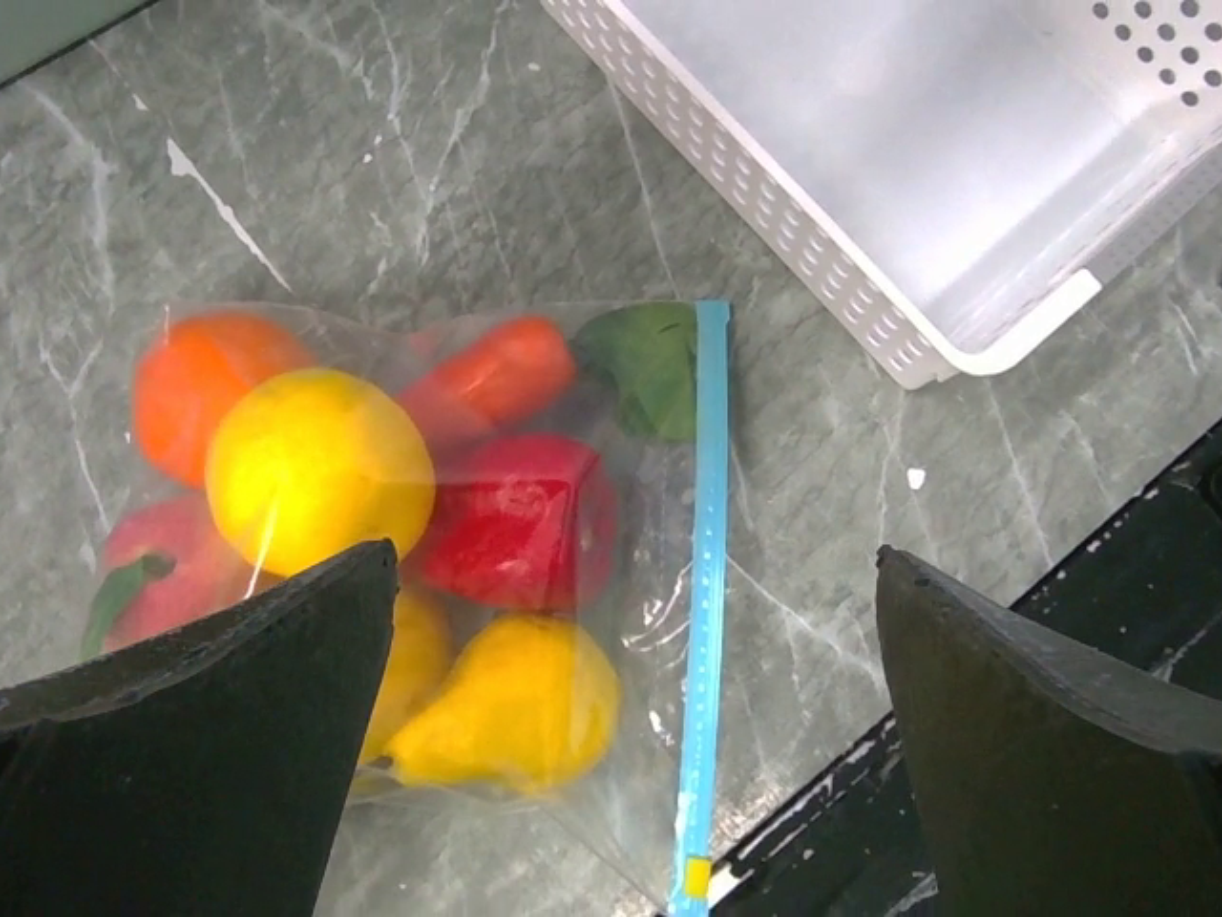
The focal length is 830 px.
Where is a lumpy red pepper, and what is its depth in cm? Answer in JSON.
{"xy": [526, 511], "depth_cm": 30.7}
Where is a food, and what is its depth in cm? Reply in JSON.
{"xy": [317, 478], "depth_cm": 27.4}
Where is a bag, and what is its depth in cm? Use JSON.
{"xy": [482, 438], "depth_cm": 32.3}
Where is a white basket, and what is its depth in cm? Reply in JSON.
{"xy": [959, 148], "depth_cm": 40.2}
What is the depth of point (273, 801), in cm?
10.3
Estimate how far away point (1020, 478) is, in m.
0.386
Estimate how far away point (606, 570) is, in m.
0.357
